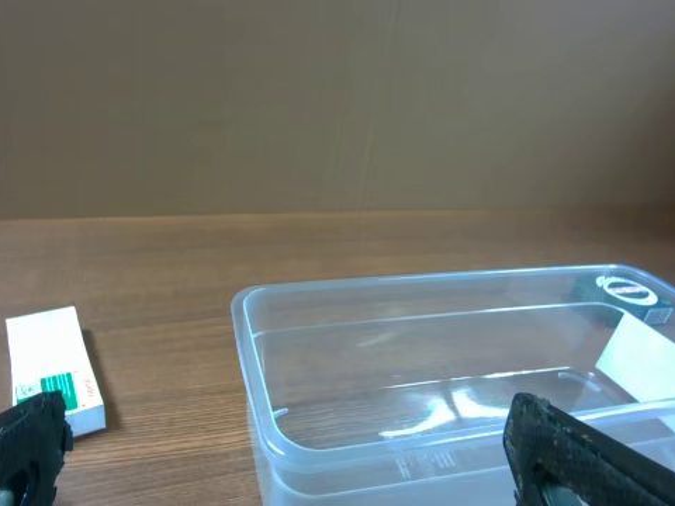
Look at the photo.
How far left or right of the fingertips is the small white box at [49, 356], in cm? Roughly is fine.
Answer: 17 centimetres left.
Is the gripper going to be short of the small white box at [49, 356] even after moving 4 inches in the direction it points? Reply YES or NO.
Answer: YES
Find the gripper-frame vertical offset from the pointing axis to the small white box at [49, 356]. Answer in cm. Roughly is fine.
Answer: 13 centimetres down.
